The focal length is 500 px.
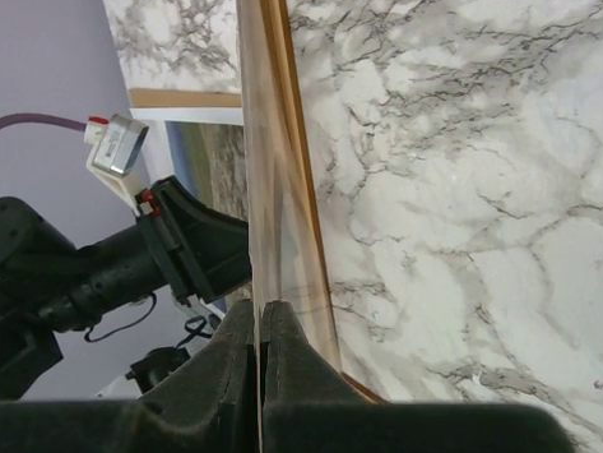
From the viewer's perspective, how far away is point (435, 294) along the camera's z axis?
327 mm

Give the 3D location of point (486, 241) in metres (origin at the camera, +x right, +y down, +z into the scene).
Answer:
(0.102, 0.009, 0.280)

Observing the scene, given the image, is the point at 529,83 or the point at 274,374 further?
the point at 529,83

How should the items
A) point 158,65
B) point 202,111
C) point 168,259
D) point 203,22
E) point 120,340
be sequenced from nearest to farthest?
point 168,259 → point 203,22 → point 202,111 → point 158,65 → point 120,340

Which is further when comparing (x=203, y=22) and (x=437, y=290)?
(x=203, y=22)

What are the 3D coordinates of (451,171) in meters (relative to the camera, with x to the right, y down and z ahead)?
(0.084, -0.031, 0.285)

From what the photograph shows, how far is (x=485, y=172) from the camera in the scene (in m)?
0.27

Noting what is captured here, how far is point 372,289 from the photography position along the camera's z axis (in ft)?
1.26

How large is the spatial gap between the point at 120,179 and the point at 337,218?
166 millimetres

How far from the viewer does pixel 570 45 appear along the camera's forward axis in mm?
211

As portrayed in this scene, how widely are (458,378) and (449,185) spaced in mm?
133

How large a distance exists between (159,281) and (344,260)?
148 millimetres

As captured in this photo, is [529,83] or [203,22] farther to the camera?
[203,22]

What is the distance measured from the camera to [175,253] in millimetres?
383

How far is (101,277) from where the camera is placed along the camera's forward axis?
377mm

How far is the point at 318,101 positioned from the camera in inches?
14.45

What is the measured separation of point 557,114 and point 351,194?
16.6cm

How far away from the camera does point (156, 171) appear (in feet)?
2.44

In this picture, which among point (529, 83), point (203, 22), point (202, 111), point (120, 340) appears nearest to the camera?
point (529, 83)

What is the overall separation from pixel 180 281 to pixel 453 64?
0.803ft

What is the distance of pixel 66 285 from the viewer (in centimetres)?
36.9

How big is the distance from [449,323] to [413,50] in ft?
0.56

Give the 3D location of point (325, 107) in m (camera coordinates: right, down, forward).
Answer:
(0.017, -0.085, 0.362)
